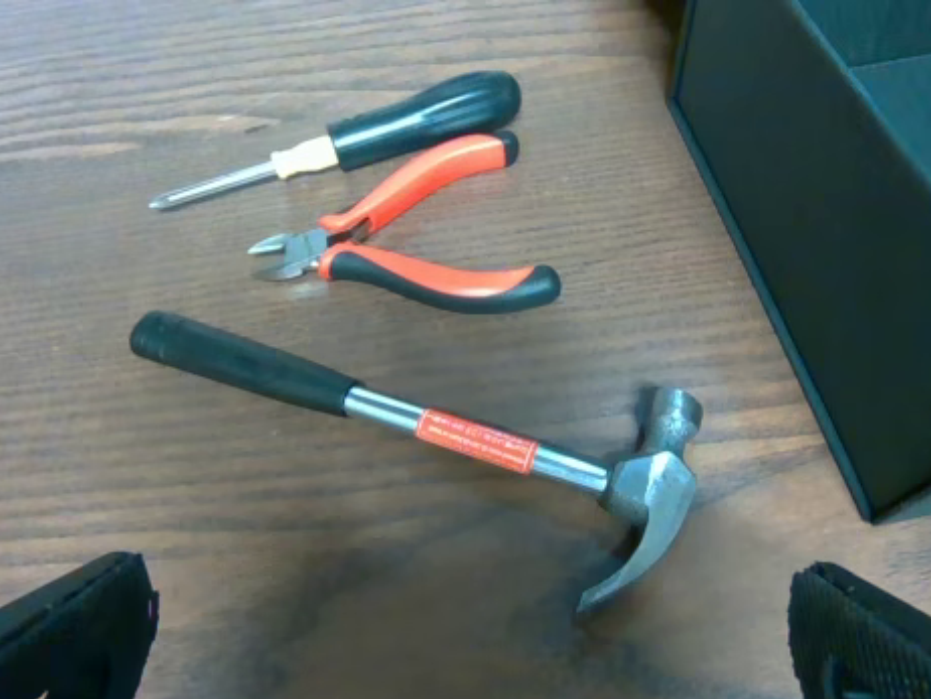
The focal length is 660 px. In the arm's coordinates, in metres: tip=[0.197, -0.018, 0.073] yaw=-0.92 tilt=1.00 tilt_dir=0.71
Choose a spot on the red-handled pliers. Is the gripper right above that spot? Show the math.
Red-handled pliers: at (323, 250)
Where the gripper would land: (495, 662)
Offset right in the picture ≈ -0.059 m
Offset up in the picture ≈ 0.130 m
Picture right, in the arm's axes = (cos(yaw), sin(yaw)) = (cos(-0.92), sin(-0.92)) = (0.606, -0.796)
Picture up, in the arm's axes = (-sin(yaw), cos(yaw)) = (0.796, 0.606)
Move = offset right · picture right + offset up · picture up = -0.059 · (0.606, -0.796) + 0.130 · (0.796, 0.606) = (0.068, 0.126) m
Target = tip + move = (0.197, -0.018) + (0.068, 0.126) = (0.265, 0.108) m
Length of the move = √(0.068² + 0.126²) = 0.143 m
Lined up (within 0.02 m)? 0.143 ≥ 0.02, so no
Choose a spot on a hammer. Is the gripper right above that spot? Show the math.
Hammer: at (641, 486)
Where the gripper would land: (495, 662)
Offset right in the picture ≈ 0.040 m
Offset up in the picture ≈ 0.041 m
Picture right, in the arm's axes = (cos(yaw), sin(yaw)) = (cos(-0.92), sin(-0.92)) = (0.606, -0.796)
Picture up, in the arm's axes = (-sin(yaw), cos(yaw)) = (0.796, 0.606)
Move = offset right · picture right + offset up · picture up = 0.040 · (0.606, -0.796) + 0.041 · (0.796, 0.606) = (0.057, -0.007) m
Target = tip + move = (0.197, -0.018) + (0.057, -0.007) = (0.254, -0.025) m
Length of the move = √(0.057² + (-0.007)²) = 0.057 m
Lined up (within 0.02 m)? 0.057 ≥ 0.02, so no
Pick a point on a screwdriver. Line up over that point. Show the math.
Screwdriver: at (466, 103)
Where the gripper would land: (495, 662)
Offset right in the picture ≈ -0.009 m
Offset up in the picture ≈ 0.194 m
Picture right, in the arm's axes = (cos(yaw), sin(yaw)) = (cos(-0.92), sin(-0.92)) = (0.606, -0.796)
Picture up, in the arm's axes = (-sin(yaw), cos(yaw)) = (0.796, 0.606)
Move = offset right · picture right + offset up · picture up = -0.009 · (0.606, -0.796) + 0.194 · (0.796, 0.606) = (0.149, 0.125) m
Target = tip + move = (0.197, -0.018) + (0.149, 0.125) = (0.346, 0.107) m
Length of the move = √(0.149² + 0.125²) = 0.194 m
Lined up before the move (within 0.02 m)? 0.194 ≥ 0.02, so no
